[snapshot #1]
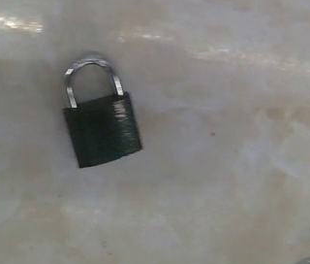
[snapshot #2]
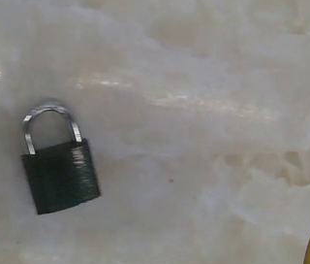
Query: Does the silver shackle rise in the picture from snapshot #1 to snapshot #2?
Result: no
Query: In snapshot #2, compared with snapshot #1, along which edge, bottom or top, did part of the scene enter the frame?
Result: top
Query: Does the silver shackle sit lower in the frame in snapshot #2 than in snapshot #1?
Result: yes
